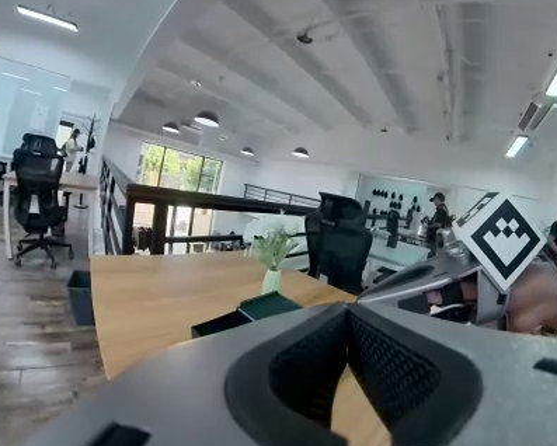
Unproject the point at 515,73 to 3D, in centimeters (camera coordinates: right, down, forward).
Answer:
(314.6, -210.1, 129.4)

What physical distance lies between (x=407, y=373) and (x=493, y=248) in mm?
147

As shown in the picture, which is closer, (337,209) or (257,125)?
(337,209)

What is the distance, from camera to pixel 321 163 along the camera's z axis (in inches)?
234.97

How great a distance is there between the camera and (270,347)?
6.7cm

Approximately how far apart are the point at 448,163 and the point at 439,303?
5862mm

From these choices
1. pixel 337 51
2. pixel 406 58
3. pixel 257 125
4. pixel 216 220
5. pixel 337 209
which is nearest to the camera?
pixel 337 209

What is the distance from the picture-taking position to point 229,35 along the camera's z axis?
123.91 inches

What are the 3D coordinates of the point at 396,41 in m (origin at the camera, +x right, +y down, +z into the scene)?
(1.552, -2.682, 2.105)

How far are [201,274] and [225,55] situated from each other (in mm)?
4776

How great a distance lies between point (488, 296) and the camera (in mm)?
119

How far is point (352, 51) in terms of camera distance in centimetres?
274.0

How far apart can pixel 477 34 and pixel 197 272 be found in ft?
11.692

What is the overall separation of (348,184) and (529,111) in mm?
4480

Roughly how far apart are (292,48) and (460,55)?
281.3 cm

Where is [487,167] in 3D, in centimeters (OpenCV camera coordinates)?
(504.6, -130.9, 344.7)

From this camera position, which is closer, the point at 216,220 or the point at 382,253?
the point at 382,253

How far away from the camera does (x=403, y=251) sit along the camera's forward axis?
5.825 feet

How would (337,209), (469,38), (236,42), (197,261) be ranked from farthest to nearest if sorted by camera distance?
(236,42) → (469,38) → (337,209) → (197,261)

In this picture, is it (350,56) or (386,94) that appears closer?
(350,56)

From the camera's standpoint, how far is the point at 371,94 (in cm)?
392.4

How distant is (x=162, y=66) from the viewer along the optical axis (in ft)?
13.689

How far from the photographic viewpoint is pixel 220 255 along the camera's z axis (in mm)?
1061
